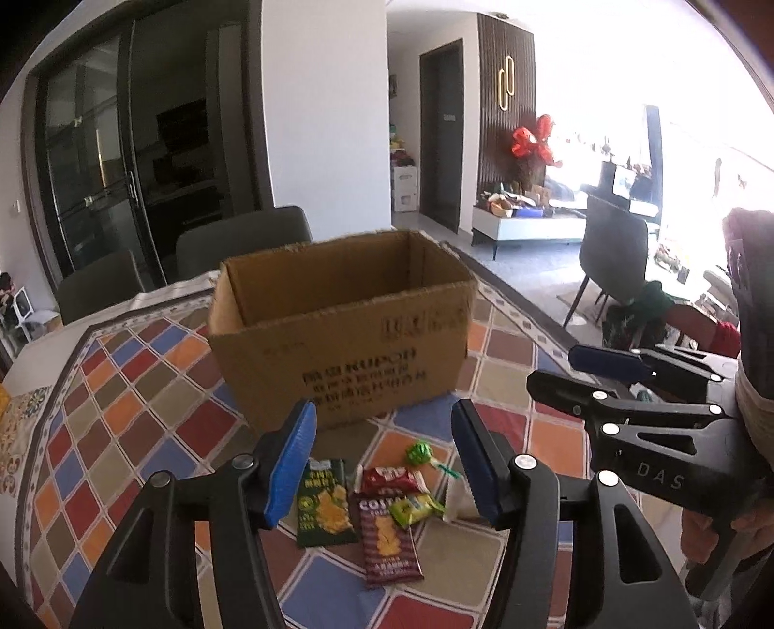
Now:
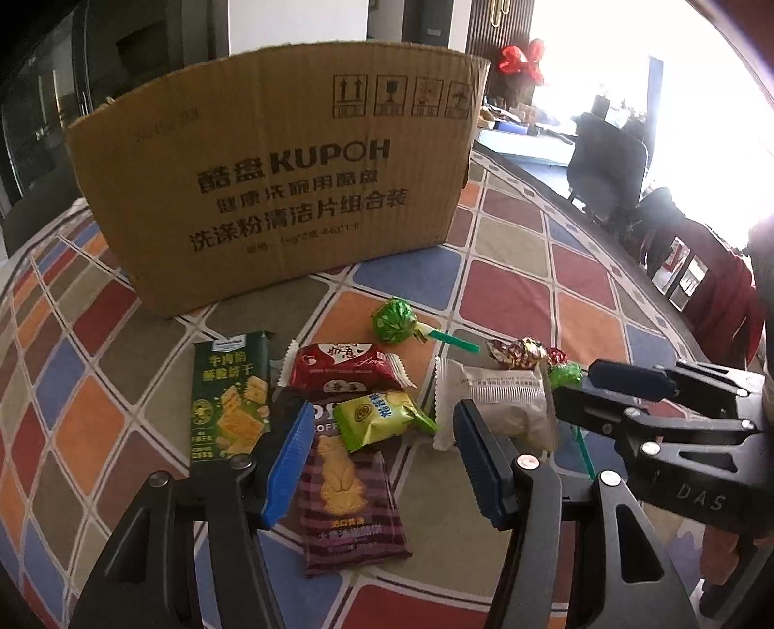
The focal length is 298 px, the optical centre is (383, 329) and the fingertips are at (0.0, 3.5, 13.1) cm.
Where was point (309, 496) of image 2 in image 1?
[371, 547]
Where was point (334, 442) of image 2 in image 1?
[384, 520]
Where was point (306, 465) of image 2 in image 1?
[370, 531]
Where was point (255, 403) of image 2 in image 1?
[339, 500]
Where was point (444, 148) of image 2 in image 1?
[450, 344]
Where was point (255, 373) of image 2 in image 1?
[338, 483]
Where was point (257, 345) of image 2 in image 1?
[338, 467]
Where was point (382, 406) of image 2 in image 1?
[415, 503]
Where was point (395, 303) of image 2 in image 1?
[419, 445]
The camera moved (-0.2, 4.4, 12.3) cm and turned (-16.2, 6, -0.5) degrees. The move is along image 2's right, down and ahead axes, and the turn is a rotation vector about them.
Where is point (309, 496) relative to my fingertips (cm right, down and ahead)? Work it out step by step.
Match in image 1: (371, 547)
Lens distortion: too large to triangulate
Depth: about 11.1 cm
Right of the camera: about -3.2 cm
Down from the camera: about 7.2 cm
From the fingertips = (right, down, depth) - fingertips = (-3.2, 7.2, 11.1) - (0.0, 3.5, 13.1) = (-3.2, 3.7, -2.0) cm
Between the fingers? no
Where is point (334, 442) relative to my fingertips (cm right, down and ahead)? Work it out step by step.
Match in image 1: (384, 520)
Lens distortion: too large to triangulate
Depth: about 12.7 cm
Right of the camera: about -2.2 cm
Down from the camera: about 5.2 cm
From the fingertips = (right, down, depth) - fingertips = (-2.2, 5.2, 12.7) - (0.0, 3.5, 13.1) = (-2.2, 1.7, -0.4) cm
Between the fingers? maybe
